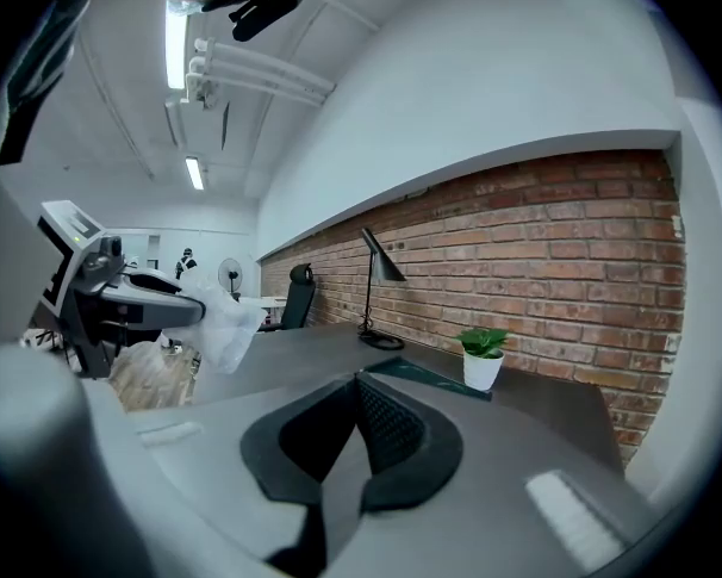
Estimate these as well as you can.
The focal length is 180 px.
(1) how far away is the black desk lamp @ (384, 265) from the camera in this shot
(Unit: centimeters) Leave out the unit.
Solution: 73.1
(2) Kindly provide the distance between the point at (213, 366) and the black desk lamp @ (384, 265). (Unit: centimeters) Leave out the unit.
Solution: 65.6
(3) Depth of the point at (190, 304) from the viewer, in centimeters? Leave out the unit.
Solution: 13.8
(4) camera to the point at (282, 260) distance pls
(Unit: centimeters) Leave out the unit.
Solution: 253.4
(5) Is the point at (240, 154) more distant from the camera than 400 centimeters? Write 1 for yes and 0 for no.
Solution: 0
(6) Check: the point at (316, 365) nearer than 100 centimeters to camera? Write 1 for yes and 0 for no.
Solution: 1
